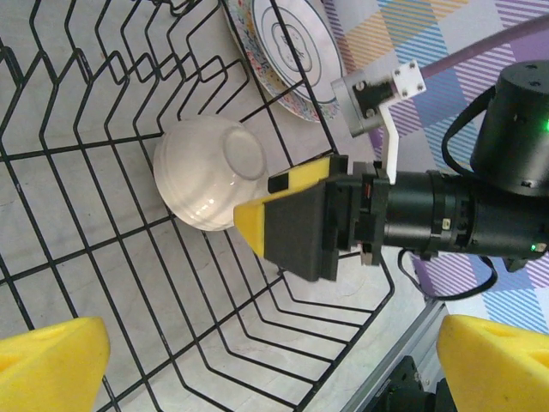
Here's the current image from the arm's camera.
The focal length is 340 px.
Need the farther of the spot at <229, 268> and the spot at <196, 126> from the camera.
Answer:
The spot at <229, 268>.
Need the farther of the bowl @ <210, 184> and the spot at <341, 299> from the camera.
Answer:
The spot at <341, 299>.
Need the farther of the spot at <317, 292> and the spot at <247, 158> from the camera.
Answer:
The spot at <317, 292>.
Distance between the bowl @ <210, 184> and the spot at <247, 158> please
Answer:
0.043 m.
From where this photo was taken, how far away is the spot at <168, 288>?
Answer:
0.313 m.
Estimate the distance that separates the spot at <168, 288> and the spot at <341, 299>.
Answer:
0.266 m.
